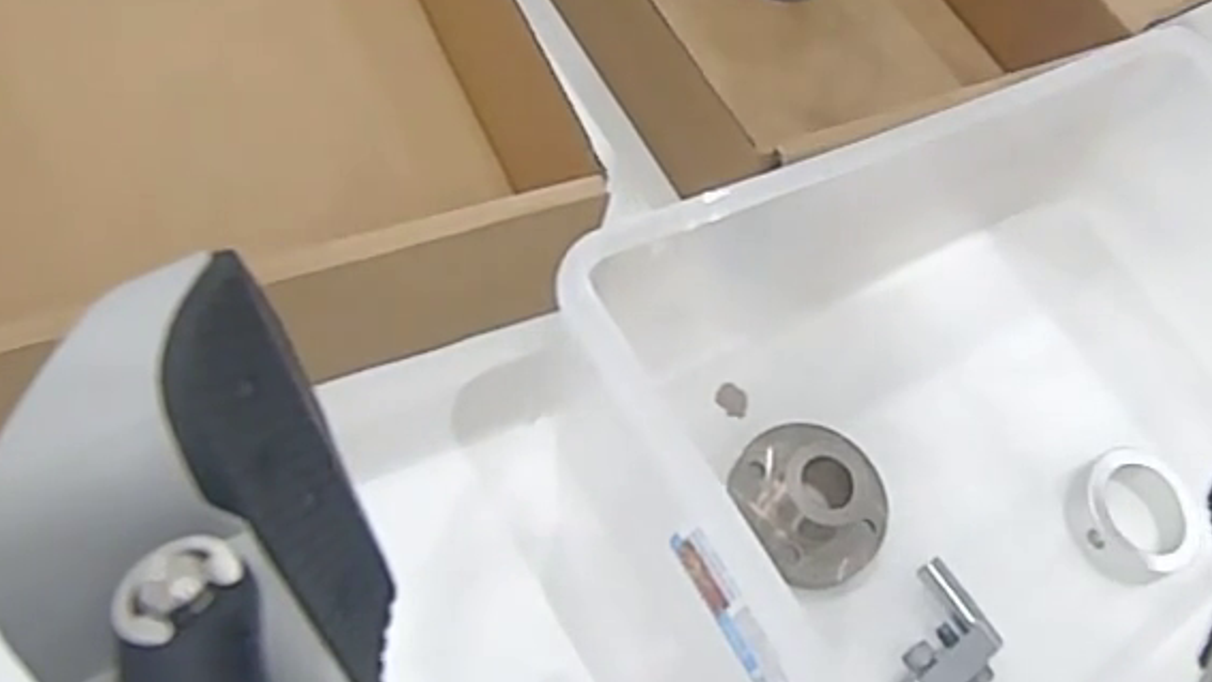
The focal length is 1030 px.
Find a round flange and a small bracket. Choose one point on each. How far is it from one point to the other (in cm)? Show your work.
Round flange: pixel (809, 499), depth ≈ 34.5 cm
Small bracket: pixel (941, 657), depth ≈ 32.9 cm
Offset in the image plane ≈ 6.3 cm
Depth offset = 34.5 - 32.9 = 1.6 cm
Total distance = √(offset in the image plane² + depth offset²) = √(6.3² + 1.6²) = 6.5 cm
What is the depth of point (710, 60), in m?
0.456
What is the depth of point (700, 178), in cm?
37.6
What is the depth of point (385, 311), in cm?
31.2
